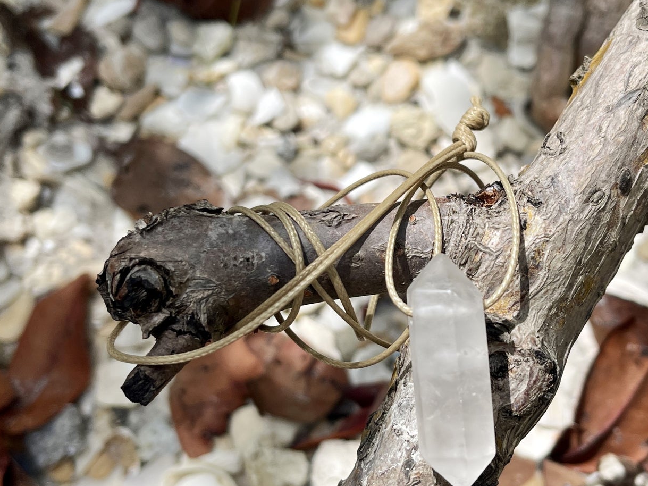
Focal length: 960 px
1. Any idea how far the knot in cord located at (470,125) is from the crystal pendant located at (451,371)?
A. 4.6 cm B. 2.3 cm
A
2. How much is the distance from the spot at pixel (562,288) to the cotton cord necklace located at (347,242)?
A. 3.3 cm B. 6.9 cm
A
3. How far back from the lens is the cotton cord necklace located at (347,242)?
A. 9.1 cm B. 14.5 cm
B
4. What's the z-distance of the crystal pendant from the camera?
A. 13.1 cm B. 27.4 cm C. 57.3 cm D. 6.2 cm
A
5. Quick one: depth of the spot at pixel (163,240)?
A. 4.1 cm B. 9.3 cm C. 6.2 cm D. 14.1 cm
D
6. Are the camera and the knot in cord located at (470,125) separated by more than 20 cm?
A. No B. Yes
A
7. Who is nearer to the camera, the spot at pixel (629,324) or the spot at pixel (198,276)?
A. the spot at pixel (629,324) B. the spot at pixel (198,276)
B
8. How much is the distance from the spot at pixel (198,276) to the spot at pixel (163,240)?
0.7 cm
